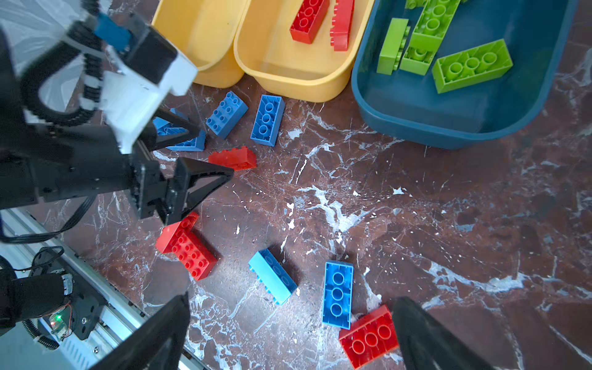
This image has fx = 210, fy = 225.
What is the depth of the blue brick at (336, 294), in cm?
24.0
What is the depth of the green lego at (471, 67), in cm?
22.9
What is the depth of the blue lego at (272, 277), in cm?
24.5
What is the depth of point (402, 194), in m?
0.26
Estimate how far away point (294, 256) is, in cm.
28.1
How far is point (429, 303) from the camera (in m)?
0.23
